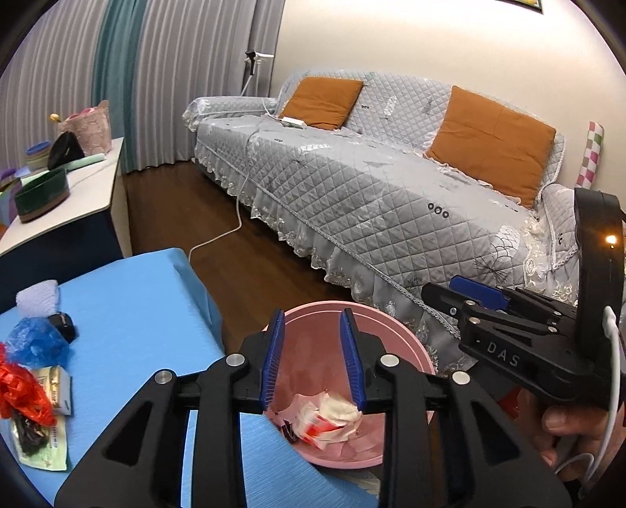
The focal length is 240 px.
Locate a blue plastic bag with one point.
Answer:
(37, 344)

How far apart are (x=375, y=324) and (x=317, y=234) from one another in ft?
1.35

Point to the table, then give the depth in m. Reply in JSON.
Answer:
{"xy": [137, 313], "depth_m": 0.244}

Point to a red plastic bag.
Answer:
(20,391)

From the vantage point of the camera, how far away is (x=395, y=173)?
55.1cm

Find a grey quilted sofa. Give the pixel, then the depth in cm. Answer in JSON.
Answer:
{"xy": [372, 195], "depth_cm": 53.9}

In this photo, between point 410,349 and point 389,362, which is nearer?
point 389,362

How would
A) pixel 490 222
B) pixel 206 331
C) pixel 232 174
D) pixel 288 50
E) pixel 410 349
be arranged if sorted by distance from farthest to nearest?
pixel 288 50
pixel 232 174
pixel 490 222
pixel 410 349
pixel 206 331

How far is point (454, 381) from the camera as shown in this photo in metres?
0.06

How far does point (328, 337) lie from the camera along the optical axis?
0.39 metres

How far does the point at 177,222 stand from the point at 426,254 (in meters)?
1.08

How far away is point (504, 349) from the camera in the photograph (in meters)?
0.08

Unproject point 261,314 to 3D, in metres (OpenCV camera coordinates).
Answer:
(-0.155, 0.176, 0.685)

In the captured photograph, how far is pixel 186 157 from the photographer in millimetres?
1875

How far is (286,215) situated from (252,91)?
178.2cm

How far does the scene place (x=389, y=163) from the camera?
2.097 feet

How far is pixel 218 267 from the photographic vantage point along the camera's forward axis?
824 millimetres

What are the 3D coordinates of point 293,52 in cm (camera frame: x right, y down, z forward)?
(-17.9, -181.2, 158.2)

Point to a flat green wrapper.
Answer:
(43, 449)

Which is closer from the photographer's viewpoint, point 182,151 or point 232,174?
point 232,174

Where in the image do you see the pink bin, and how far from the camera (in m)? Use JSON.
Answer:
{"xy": [407, 344], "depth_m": 0.329}

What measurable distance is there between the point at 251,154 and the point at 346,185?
19.25 inches

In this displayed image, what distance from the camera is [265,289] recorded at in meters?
0.77
